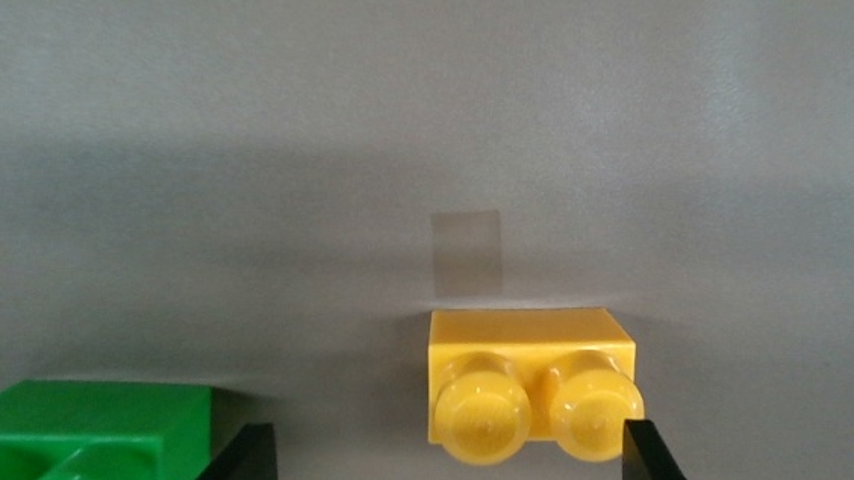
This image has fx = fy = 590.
Operator: Which way, left or right in the image, would the green block at 88,447 be shoved if the small yellow two-stud plastic block at 517,377 were pushed straight into it?
Robot: left
Operator: Placing cropped thumbnails of the green block at 88,447 and the small yellow two-stud plastic block at 517,377 side by side in their original left-to-right order, which would be at the left end, the green block at 88,447 or the small yellow two-stud plastic block at 517,377?
Robot: the green block
